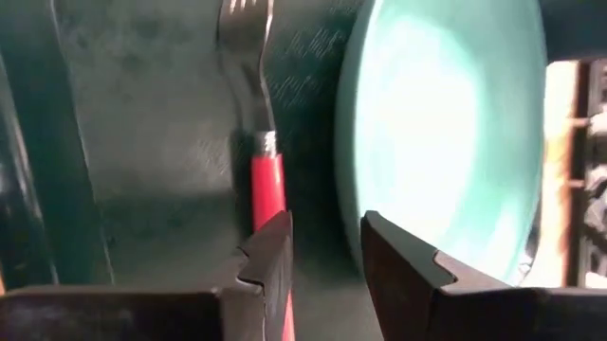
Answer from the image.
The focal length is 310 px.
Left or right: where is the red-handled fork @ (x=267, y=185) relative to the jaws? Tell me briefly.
The side of the gripper that the red-handled fork @ (x=267, y=185) is on is the left.
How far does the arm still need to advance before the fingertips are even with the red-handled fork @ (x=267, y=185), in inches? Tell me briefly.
Looking down the gripper's axis, the fingertips are behind the red-handled fork @ (x=267, y=185) by 0.8 inches.
